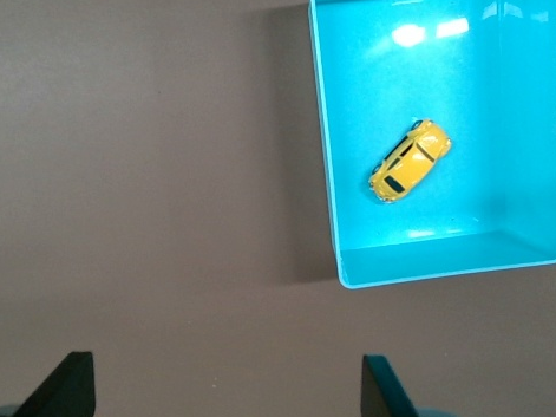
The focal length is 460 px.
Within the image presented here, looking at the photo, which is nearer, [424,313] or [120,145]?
[120,145]

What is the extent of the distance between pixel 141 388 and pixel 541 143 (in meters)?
0.570

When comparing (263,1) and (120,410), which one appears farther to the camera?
(120,410)

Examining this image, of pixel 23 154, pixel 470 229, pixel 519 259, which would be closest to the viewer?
pixel 519 259

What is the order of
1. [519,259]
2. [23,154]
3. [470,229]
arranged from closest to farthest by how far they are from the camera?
[519,259] → [23,154] → [470,229]

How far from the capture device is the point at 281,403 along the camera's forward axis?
2.035ft

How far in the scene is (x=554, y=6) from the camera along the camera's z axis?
445mm

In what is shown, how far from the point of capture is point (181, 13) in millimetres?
516

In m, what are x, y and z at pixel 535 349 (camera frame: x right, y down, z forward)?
(0.342, 0.187, 0.619)

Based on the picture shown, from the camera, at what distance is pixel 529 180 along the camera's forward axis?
1.712 feet

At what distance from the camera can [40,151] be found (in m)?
0.540

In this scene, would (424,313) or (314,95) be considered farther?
(424,313)

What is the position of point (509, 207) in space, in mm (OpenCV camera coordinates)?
(284, -2, 569)

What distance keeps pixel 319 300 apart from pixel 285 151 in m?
0.196

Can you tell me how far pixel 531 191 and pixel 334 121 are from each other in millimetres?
237

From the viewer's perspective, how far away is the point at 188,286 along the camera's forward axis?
582 millimetres

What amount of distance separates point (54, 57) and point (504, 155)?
0.550 m

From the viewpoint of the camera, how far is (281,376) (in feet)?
2.008

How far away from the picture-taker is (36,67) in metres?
0.520

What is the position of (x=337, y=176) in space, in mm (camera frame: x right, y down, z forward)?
(72, -39, 562)

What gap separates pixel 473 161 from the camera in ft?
1.856

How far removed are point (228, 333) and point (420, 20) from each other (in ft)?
1.479

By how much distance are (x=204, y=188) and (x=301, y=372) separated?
0.277m
